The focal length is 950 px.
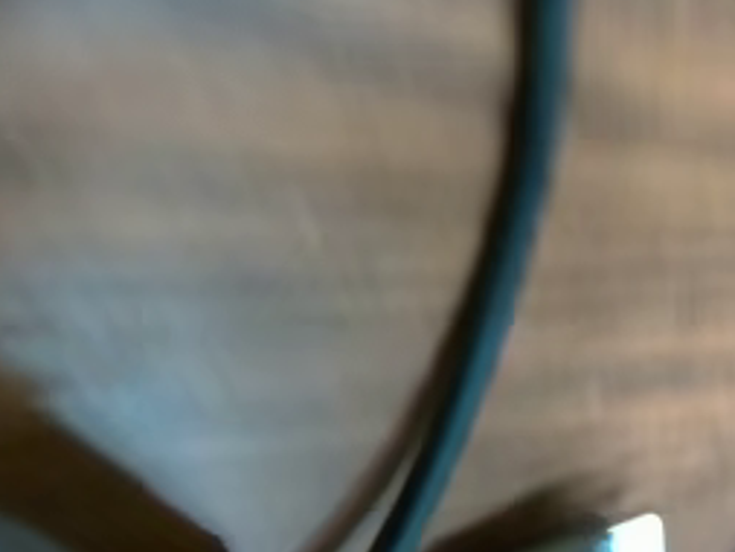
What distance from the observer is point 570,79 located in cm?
8.4

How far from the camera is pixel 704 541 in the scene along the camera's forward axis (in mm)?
137

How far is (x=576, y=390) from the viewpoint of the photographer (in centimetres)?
10.6

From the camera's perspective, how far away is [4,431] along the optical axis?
0.257 ft

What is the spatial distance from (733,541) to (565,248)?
0.247 feet

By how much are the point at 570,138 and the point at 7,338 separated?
0.165 ft

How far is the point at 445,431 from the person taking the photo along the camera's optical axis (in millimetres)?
98

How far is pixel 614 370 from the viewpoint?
10.7cm

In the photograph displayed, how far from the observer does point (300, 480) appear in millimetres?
94

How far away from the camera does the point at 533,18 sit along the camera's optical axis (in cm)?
7.9

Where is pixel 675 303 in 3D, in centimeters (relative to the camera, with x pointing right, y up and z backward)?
(3.6, -0.3, -10.6)

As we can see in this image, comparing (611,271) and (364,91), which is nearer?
(364,91)

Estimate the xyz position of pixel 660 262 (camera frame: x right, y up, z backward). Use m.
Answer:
(0.033, 0.001, -0.101)

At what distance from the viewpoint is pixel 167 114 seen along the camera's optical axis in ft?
0.233

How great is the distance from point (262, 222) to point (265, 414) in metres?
0.020

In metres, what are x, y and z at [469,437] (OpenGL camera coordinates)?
(0.011, -0.017, -0.101)

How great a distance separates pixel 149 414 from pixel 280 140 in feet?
0.086
